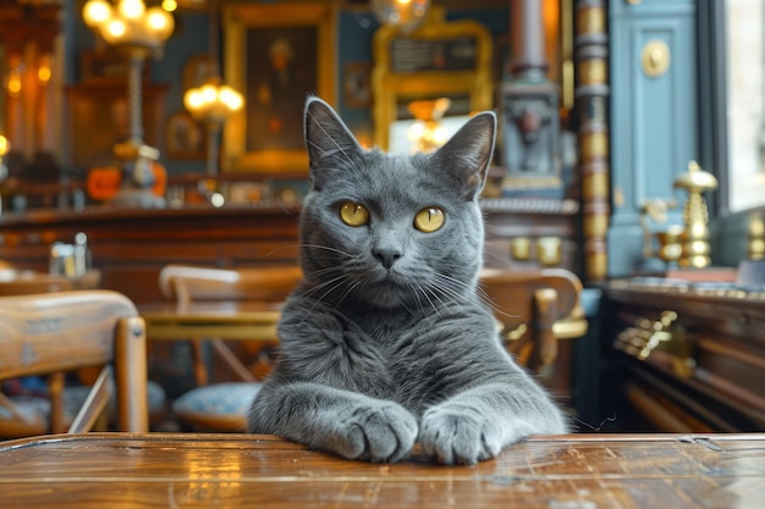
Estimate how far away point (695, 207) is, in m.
2.484
